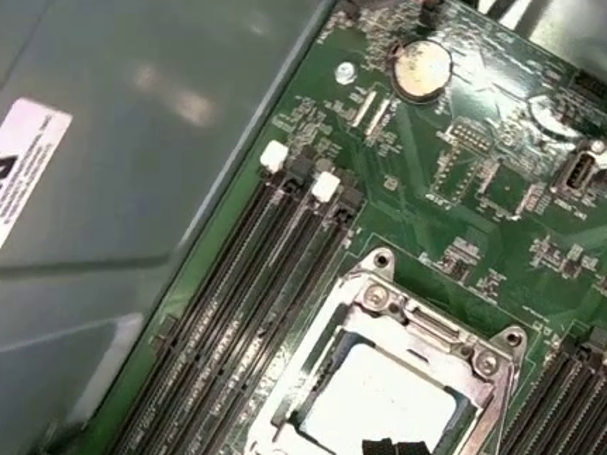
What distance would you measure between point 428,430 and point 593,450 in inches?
2.40

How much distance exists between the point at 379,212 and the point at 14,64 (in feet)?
0.440

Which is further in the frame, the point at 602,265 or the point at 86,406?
the point at 86,406

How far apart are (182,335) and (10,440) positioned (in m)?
0.061

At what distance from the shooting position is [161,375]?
21.2cm

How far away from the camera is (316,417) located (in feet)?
0.644

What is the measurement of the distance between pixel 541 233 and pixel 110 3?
15.6 cm

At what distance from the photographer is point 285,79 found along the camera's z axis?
207mm

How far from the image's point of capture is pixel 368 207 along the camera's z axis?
0.669 feet

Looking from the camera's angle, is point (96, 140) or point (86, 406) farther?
point (86, 406)

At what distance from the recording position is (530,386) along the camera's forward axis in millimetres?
193

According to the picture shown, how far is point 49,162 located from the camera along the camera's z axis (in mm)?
114

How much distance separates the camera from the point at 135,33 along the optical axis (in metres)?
0.116

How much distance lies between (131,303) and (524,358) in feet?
0.459

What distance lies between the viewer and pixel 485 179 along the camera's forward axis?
0.649ft

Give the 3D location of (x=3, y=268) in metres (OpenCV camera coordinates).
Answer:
(-0.061, 0.008, 0.119)

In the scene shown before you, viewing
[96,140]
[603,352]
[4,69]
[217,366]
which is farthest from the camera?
[217,366]

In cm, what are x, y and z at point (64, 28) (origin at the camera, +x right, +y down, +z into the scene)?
(-3.9, -3.3, 9.7)

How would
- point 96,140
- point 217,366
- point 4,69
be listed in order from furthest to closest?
point 217,366 → point 96,140 → point 4,69

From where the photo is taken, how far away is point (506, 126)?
0.647 ft

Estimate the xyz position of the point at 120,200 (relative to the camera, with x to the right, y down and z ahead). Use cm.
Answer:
(-4.7, -0.7, 14.9)

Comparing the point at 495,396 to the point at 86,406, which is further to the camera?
the point at 86,406

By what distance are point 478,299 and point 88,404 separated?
0.151 m
